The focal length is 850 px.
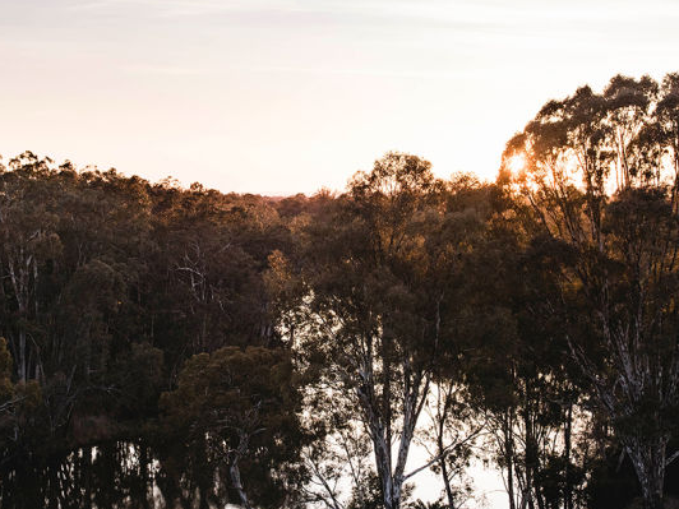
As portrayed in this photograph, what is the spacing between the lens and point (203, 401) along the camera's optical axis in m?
37.8

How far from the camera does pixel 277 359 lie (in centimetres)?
3796

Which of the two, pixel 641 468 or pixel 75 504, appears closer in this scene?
pixel 641 468

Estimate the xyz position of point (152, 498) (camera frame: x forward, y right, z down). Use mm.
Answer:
(48264, -10747, 13985)

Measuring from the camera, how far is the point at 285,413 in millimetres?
34561

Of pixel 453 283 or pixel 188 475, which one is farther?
pixel 188 475

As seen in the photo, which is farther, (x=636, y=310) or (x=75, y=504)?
(x=75, y=504)

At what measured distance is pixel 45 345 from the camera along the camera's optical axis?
2412 inches

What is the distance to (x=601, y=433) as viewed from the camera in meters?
47.1

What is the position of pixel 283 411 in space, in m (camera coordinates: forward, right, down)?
(35.27, -2.33, 6.52)

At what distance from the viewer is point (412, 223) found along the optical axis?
3095 cm

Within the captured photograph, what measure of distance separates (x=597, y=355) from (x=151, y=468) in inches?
1181

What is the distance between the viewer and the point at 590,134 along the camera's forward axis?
34.0m

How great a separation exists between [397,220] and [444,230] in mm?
1743

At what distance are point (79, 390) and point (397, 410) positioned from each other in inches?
1307

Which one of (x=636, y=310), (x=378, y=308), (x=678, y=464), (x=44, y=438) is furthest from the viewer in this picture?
(x=44, y=438)

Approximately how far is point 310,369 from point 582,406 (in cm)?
1772

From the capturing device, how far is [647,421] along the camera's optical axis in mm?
34723

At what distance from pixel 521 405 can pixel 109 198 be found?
44.3 meters

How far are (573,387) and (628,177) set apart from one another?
13.3 meters

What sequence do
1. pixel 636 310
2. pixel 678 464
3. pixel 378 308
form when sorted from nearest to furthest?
pixel 378 308, pixel 636 310, pixel 678 464

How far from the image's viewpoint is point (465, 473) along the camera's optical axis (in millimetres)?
53627

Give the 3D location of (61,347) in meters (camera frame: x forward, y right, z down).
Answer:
(60.69, -20.20, 6.79)
